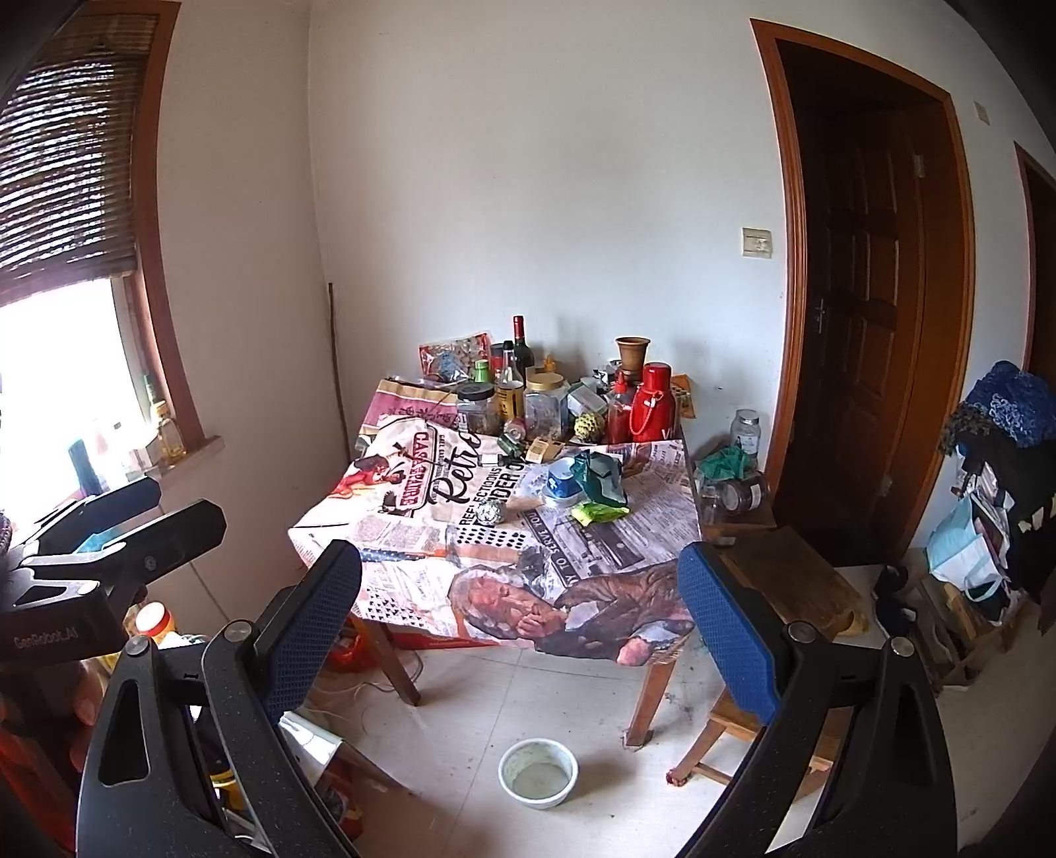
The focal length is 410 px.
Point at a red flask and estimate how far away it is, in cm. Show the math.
Position in the image: (654, 400)
Edges: (652, 363), (652, 440)
Span in the image = 440 - 363 = 77 px
Real span ~ 16.7 cm
Depth = focal length * real span / span in the image = 410 * 16.7 / 77 = 88.9 cm
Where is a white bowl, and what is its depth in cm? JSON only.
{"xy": [536, 769], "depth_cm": 79.8}
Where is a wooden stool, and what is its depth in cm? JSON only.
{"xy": [727, 719], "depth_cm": 52.6}
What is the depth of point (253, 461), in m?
1.037
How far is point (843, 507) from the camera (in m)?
1.525
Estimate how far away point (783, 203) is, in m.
0.809
